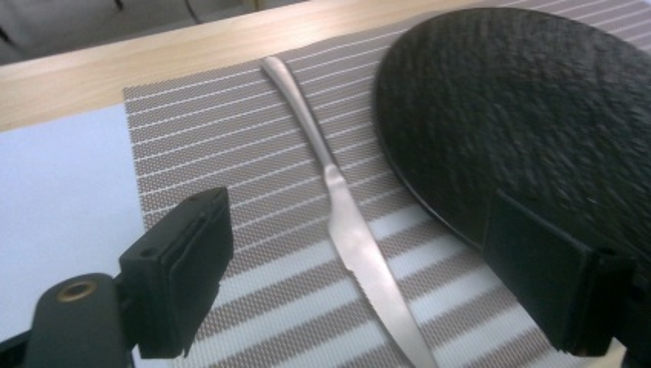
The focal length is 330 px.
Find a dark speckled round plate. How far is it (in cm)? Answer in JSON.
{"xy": [512, 108], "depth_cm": 21.7}
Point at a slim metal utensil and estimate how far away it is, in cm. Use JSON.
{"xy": [350, 235], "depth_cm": 17.8}
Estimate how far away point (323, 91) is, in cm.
23.1
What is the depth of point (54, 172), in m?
0.191
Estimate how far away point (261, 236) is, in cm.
17.6
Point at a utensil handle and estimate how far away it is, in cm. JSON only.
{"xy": [274, 66], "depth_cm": 23.6}
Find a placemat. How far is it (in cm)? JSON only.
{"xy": [218, 137], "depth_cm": 20.8}
